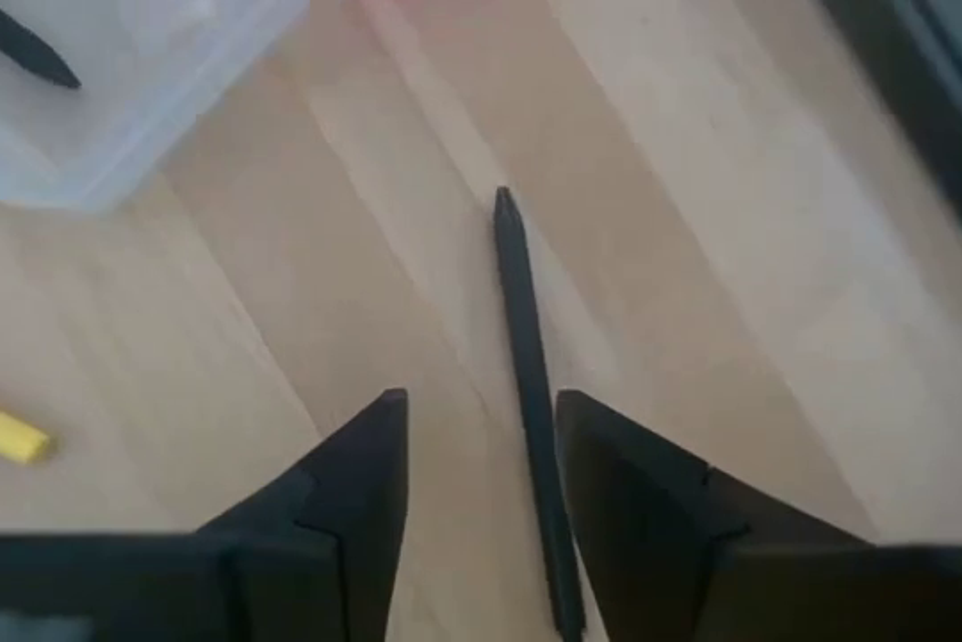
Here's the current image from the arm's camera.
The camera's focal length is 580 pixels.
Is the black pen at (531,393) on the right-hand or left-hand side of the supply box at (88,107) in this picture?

right

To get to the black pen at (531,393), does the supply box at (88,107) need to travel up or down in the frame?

down

